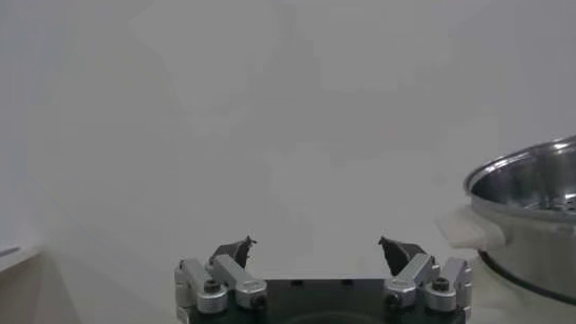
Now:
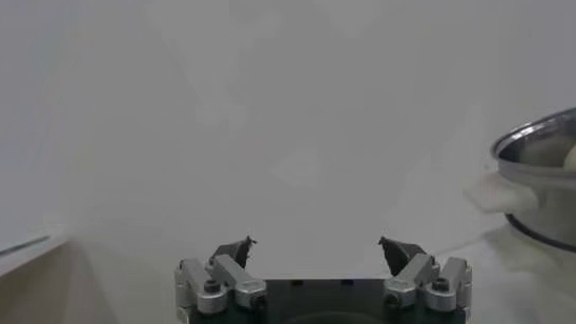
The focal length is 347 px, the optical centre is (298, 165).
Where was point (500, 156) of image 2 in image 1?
[473, 191]
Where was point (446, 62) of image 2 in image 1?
[428, 89]
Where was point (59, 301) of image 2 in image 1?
[25, 314]
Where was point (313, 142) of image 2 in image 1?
[294, 162]
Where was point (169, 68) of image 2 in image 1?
[152, 82]
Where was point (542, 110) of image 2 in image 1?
[522, 140]
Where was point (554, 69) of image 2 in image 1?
[534, 101]
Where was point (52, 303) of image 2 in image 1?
[17, 316]
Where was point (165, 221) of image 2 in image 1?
[141, 236]
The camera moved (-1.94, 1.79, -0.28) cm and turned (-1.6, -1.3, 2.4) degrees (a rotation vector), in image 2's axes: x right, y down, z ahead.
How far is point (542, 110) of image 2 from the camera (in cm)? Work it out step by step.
Same point in image 1: (522, 140)
Lens distortion: small
Without the rotation = (522, 140) rotated by (1.6, 1.3, -2.4) degrees = (532, 120)
Parallax in x = 532 − 542 = -10 px
Pixels from centre = 532 − 298 = 234 px
Depth = (focal length × move right − pixels from centre × move ahead) / parallax = (347 × (-1.94) − 234 × (-0.28)) / (-10) = (-673.18 − (-65.52)) / (-10) = -607.66 / (-10) = 60.8 cm
